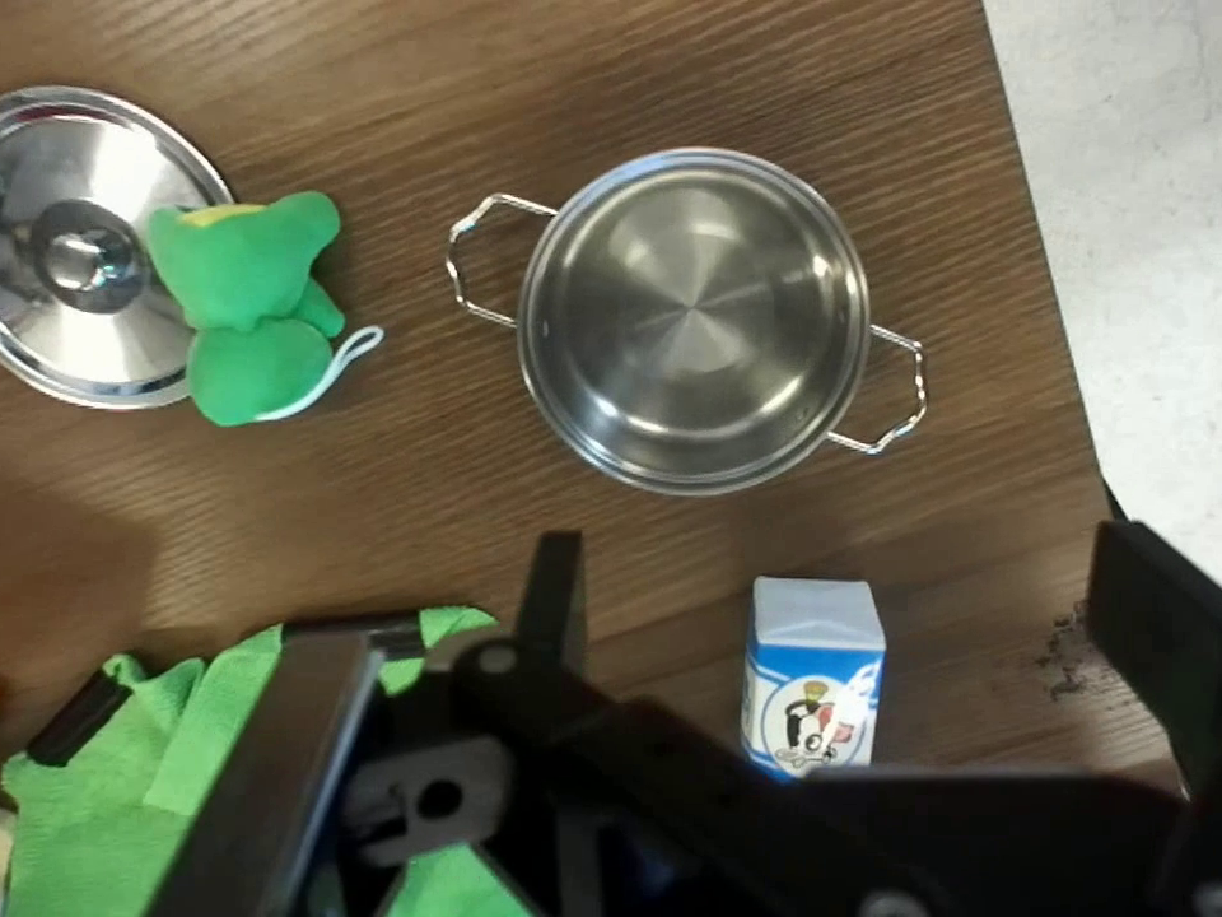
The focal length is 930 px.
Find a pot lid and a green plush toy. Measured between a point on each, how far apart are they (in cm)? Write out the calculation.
Pot lid: at (69, 163), depth ≈ 28.5 cm
Green plush toy: at (233, 250), depth ≈ 26.4 cm
Gap across the image ≈ 6.7 cm
Depth gap = 28.5 - 26.4 = 2.1 cm
Total distance = sqrt(gap across the image^2 + depth gap^2) = sqrt(6.7^2 + 2.1^2) = 7.0 cm
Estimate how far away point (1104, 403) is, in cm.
115.1
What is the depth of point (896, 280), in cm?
29.7
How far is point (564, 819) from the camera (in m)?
0.095
